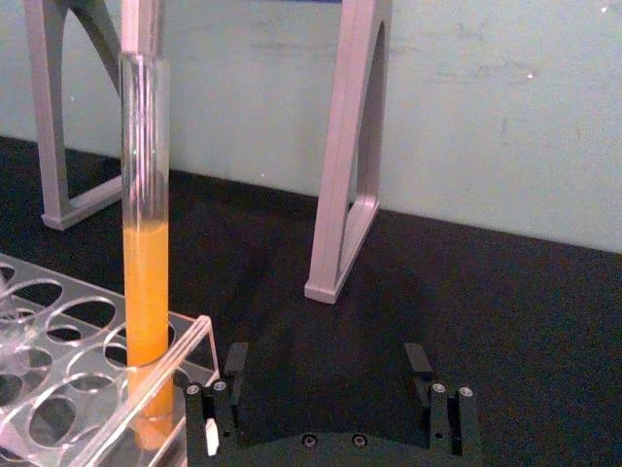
distance from pixel 611,179 to the test tube at pixel 147,282 is roughly 0.401 m
distance from pixel 99,251 to pixel 573,109 is roughly 0.445 m
distance from pixel 570,344 to pixel 544,361 is roughly 0.031 m
distance from pixel 237,114 to pixel 337,427 is roughly 0.359 m
Along the camera's viewing axis, the test tube at pixel 147,282 is 0.160 m out.
